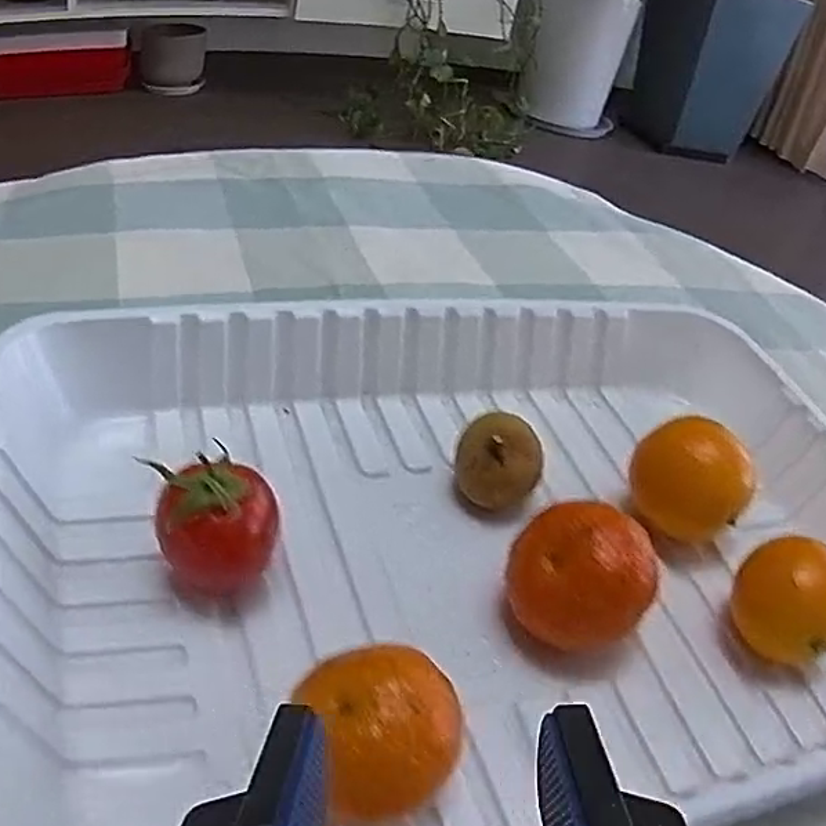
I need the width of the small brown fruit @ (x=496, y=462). 2.7 cm
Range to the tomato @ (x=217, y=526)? 19.9 cm
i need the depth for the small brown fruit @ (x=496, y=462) 24.8 cm
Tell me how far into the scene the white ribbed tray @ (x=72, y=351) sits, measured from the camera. 24.9 cm
